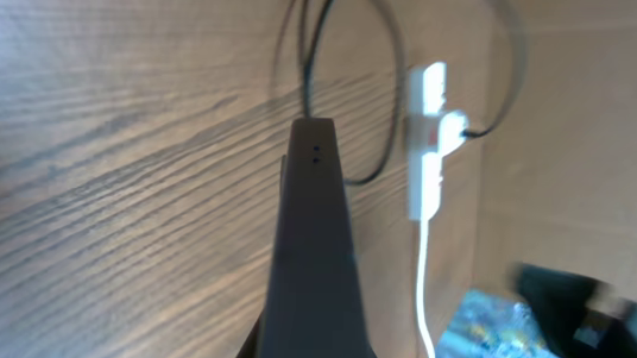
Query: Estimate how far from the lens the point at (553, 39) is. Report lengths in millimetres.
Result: Its depth is about 715 mm.
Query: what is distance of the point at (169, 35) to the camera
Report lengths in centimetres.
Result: Estimated at 21.6 cm.
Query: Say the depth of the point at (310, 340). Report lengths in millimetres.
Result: Roughly 62 mm.
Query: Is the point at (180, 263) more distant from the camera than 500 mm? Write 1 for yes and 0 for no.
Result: 0
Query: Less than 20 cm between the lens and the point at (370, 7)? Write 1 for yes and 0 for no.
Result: 0
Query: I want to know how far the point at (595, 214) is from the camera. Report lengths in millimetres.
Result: Maybe 755 mm.
